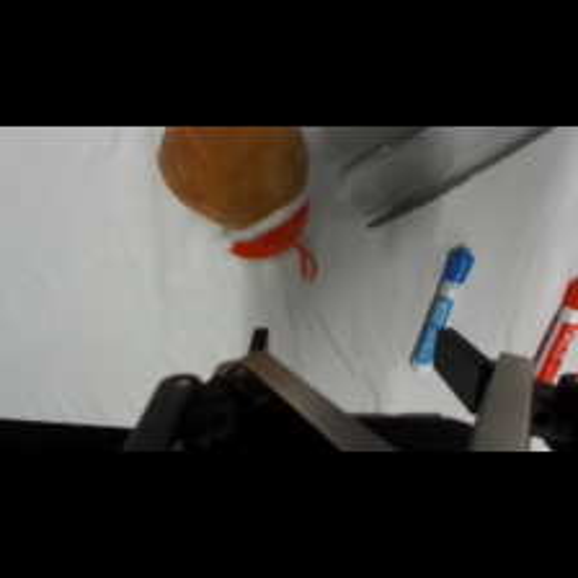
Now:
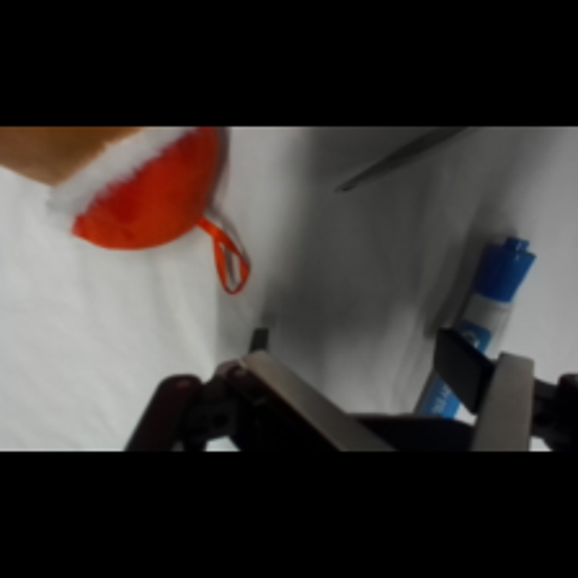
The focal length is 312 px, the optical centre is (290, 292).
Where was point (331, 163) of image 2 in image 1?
[364, 211]
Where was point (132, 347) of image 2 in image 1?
[243, 316]
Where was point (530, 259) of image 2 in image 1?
[472, 260]
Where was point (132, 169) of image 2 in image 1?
[281, 224]
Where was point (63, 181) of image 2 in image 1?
[249, 230]
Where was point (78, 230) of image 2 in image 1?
[237, 250]
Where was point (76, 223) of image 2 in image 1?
[238, 246]
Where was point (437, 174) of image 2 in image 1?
[421, 215]
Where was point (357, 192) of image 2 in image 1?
[378, 225]
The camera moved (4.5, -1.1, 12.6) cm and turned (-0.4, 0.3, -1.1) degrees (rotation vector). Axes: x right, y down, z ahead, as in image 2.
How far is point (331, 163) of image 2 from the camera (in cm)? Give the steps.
In image 1: (364, 211)
Lens distortion: small
Corrected for the turn = (364, 211) rotated by (0.4, -0.3, 1.1) degrees = (364, 210)
Disparity in y = 210 - 163 = 47 px
Pixels from centre = 210 - 292 = -82 px
Depth = (focal length × move down - pixels from centre × move ahead) / disparity = (312 × (-1.1) - (-82) × 12.6) / 47 = (-343.2 - (-1033.2)) / 47 = 690 / 47 = 14.7 cm
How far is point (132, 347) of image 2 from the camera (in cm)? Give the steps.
In image 1: (243, 316)
Lens distortion: small
Corrected for the turn = (243, 316) rotated by (0.4, -0.3, 1.1) degrees = (241, 313)
Disparity in x = 241 - 132 = 109 px
Pixels from centre = 241 - 290 = -49 px
Depth = (focal length × move right - pixels from centre × move ahead) / disparity = (312 × 4.5 - (-49) × 12.6) / 109 = (1404 - (-617.4)) / 109 = 2021.4 / 109 = 18.5 cm
